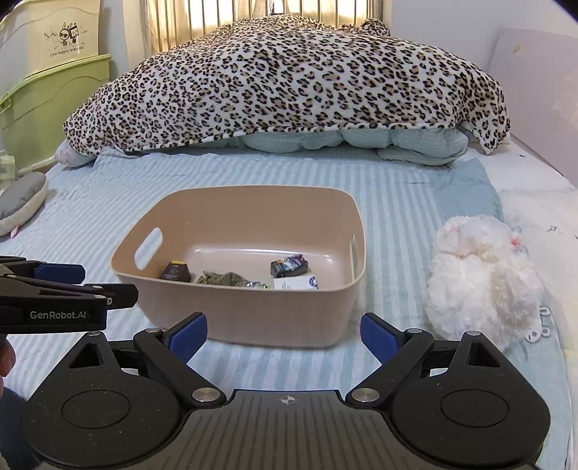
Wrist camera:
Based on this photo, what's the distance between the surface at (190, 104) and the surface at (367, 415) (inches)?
That's roughly 32.9 in.
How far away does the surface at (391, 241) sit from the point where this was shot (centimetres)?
That's 45.1 cm.
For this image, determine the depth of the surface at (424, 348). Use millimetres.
Estimated at 78 mm.
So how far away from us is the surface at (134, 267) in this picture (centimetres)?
32.1 cm or so.
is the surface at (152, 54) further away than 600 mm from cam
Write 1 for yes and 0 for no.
1
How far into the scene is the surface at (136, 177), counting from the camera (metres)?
It's about 0.681 m away.
